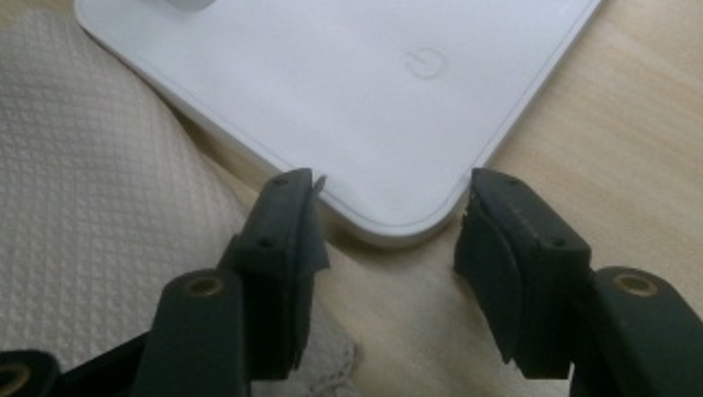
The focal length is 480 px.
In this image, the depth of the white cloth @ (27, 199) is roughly 11.4 cm.
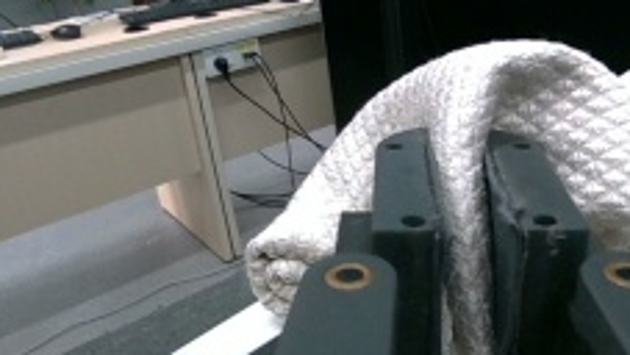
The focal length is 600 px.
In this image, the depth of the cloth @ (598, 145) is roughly 9.8 cm.
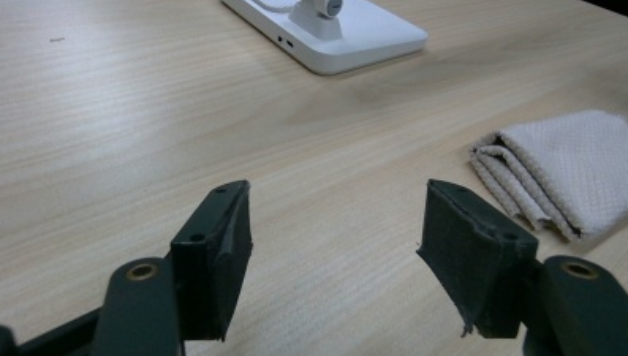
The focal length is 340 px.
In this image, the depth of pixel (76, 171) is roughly 15.6 cm.
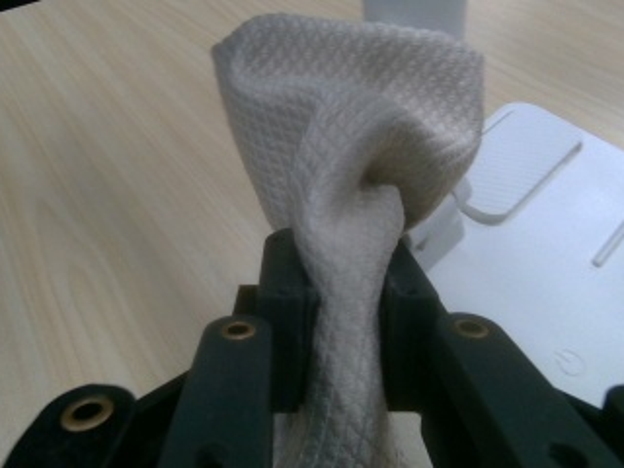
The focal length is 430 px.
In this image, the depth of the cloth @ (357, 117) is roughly 8.4 cm.
